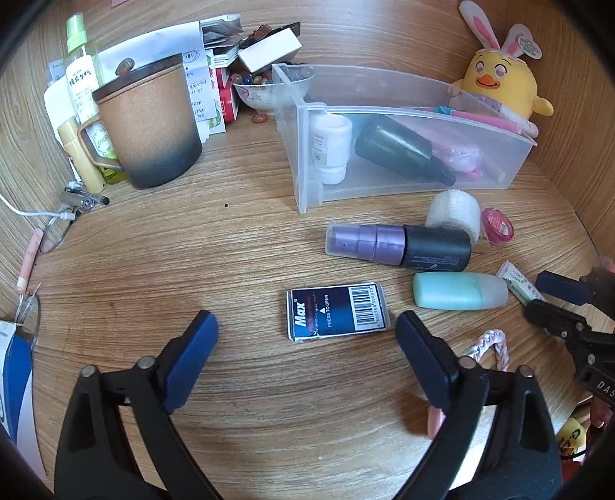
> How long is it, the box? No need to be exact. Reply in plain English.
Roughly 5 cm at its longest.
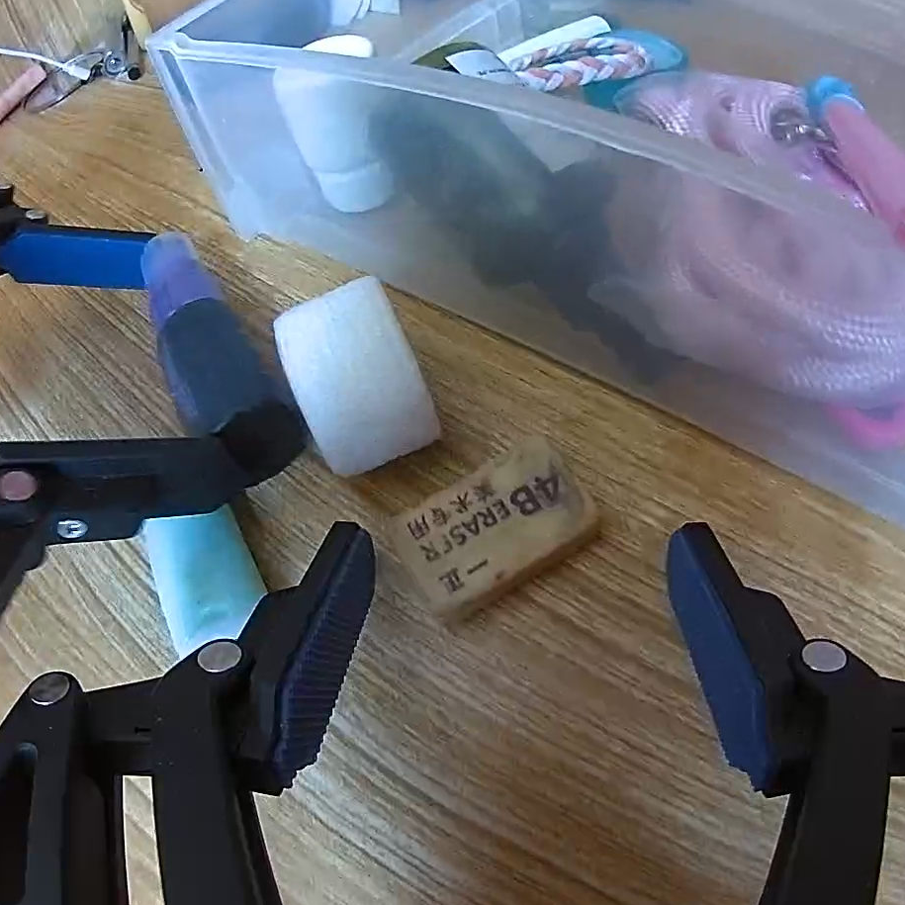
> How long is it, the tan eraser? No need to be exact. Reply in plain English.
Roughly 4 cm at its longest.
